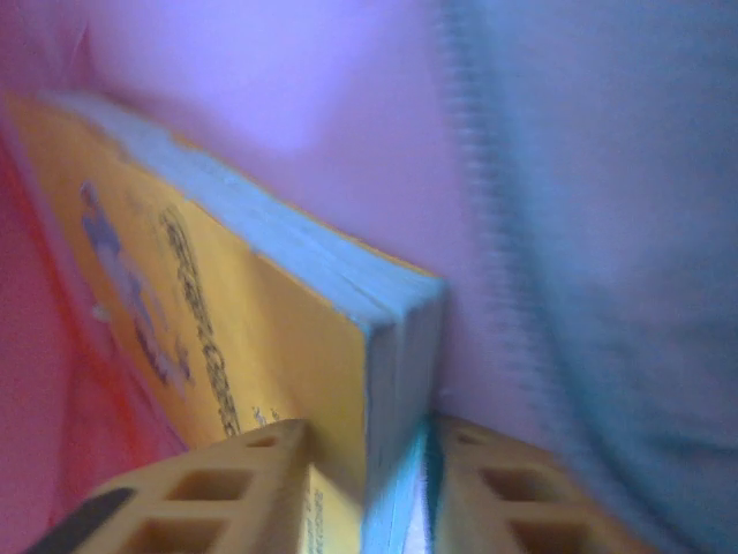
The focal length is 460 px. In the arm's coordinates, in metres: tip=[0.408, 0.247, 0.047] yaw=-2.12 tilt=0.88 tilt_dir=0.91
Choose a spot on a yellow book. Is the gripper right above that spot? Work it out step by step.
Yellow book: pixel (255, 316)
Spot straight below the gripper: (369, 438)
Error right in the image ~ -0.020 m
Error up in the image ~ 0.024 m
Image right, in the arm's axes = (cos(yaw), sin(yaw)) = (cos(-2.12), sin(-2.12)) = (-0.522, -0.853)
Image up, in the arm's axes = (-sin(yaw), cos(yaw)) = (0.853, -0.522)
Move = error right * image right + error up * image up = -0.020 * (-0.522, -0.853) + 0.024 * (0.853, -0.522) = (0.031, 0.005) m
Goal = tip + move = (0.408, 0.247) + (0.031, 0.005) = (0.439, 0.252) m
Length of the move = sqrt(0.031**2 + 0.005**2) = 0.031 m
Lined up (within 0.02 m)? 0.031 >= 0.02, so no
